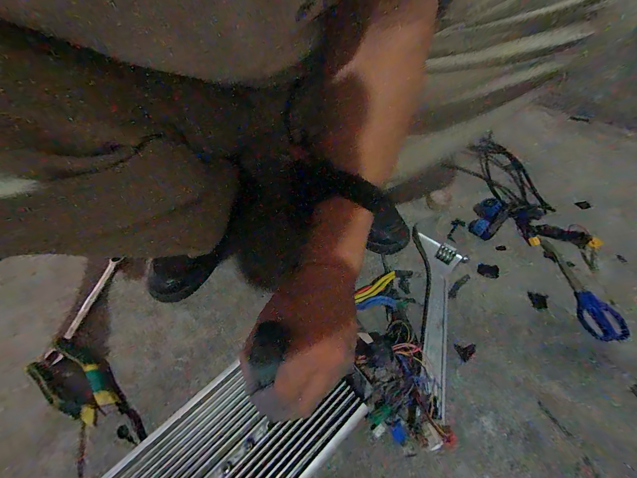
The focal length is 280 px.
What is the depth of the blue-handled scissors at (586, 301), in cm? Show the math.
Edge pixels: (539, 243), (629, 337)
Physical size across the line of sight ≈ 20.9 cm
Apparent size = sqrt((629 - 539)^2 + (337 - 243)^2) = 130 px
Distance from the camera = focal length * physical size / apparent size = 280 * 20.9 / 130 = 45.0 cm
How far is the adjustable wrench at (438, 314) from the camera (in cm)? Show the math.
Edge pixels: (432, 238), (444, 422)
Physical size across the line of sight ≈ 27.8 cm
Apparent size = sqrt((444 - 432)^2 + (422 - 238)^2) = 184 px
Distance from the camera = focal length * physical size / apparent size = 280 * 27.8 / 184 = 42.3 cm
